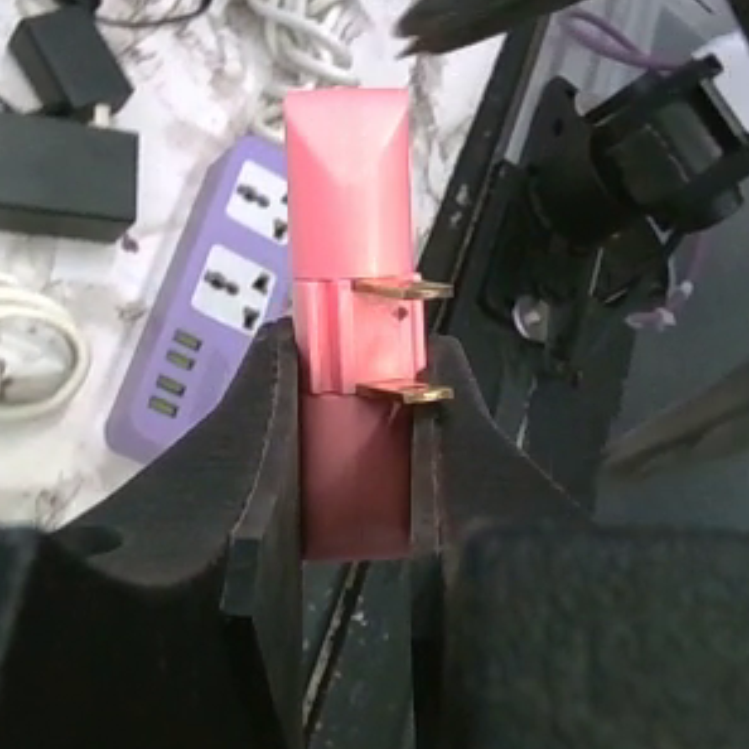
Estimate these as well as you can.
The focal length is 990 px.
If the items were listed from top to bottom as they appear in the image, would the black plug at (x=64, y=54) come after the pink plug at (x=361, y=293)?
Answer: no
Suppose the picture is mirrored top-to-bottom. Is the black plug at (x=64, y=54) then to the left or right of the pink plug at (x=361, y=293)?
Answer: left
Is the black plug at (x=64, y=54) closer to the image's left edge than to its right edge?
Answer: yes
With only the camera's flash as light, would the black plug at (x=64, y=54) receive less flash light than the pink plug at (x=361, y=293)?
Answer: yes
